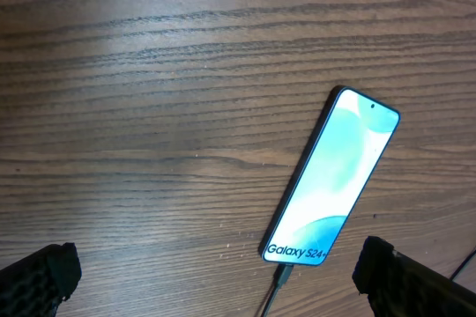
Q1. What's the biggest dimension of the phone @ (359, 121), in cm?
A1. 15.6 cm

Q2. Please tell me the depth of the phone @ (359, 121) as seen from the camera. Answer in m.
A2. 0.227 m

